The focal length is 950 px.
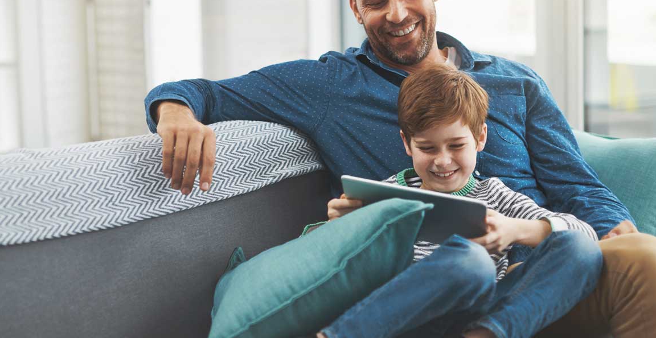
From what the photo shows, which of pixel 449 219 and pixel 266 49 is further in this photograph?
pixel 266 49

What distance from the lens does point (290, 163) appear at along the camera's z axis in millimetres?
1992

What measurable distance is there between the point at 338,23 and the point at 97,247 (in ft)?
11.2

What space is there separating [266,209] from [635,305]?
28.6 inches

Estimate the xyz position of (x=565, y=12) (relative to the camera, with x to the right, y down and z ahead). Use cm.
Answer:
(88, -58, 355)

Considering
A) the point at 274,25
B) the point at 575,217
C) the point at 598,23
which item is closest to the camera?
the point at 575,217

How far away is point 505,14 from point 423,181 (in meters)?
2.25

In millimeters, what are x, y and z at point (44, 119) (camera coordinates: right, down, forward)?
(-1481, -257, 4897)

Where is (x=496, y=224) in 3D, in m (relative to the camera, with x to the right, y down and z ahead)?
(0.29, 0.10, 1.67)

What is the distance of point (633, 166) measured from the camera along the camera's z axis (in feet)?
7.13

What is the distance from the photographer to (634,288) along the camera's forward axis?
161cm

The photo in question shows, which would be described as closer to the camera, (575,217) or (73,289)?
(73,289)

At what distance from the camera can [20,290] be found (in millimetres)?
1518

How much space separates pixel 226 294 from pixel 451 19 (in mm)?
2875

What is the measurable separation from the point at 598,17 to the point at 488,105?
5.18 ft

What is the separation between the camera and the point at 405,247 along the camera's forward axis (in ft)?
5.09

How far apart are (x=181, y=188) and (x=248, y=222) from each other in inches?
7.7

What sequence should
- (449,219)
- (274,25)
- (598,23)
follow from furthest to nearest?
(274,25) > (598,23) > (449,219)

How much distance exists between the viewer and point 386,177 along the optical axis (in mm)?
2014

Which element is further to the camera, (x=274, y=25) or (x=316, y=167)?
(x=274, y=25)

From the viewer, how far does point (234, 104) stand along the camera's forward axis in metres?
2.10

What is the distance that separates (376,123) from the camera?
205cm

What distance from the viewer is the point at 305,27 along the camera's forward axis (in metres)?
4.75
